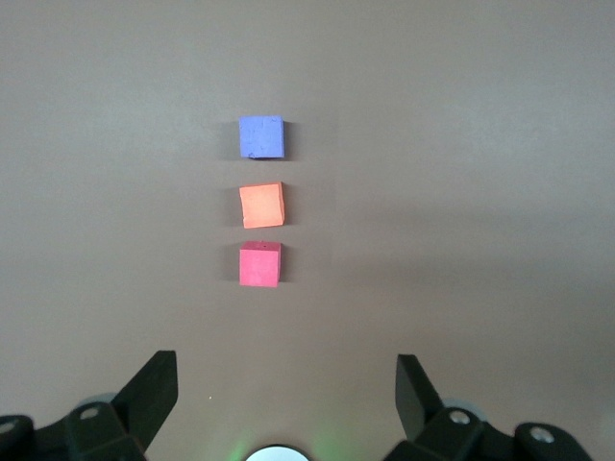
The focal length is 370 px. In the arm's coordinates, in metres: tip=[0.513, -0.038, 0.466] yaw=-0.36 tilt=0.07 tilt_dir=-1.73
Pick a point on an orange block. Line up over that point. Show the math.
Orange block: at (261, 199)
Where the gripper would land: (300, 228)
Offset right in the image ≈ -0.058 m
Offset up in the image ≈ 0.054 m
Image right, in the arm's axes = (cos(yaw), sin(yaw)) = (cos(-0.36), sin(-0.36)) = (0.936, -0.352)
Image up, in the arm's axes = (-sin(yaw), cos(yaw)) = (0.352, 0.936)
Move = offset right × image right + offset up × image up = -0.058 × (0.936, -0.352) + 0.054 × (0.352, 0.936) = (-0.035, 0.071) m
Target = tip + move = (0.513, -0.038) + (-0.035, 0.071) = (0.478, 0.033) m
Distance to move = √((-0.035)² + 0.071²) = 0.079 m
Lined up before the move (within 0.02 m)? 0.079 ≥ 0.02, so no
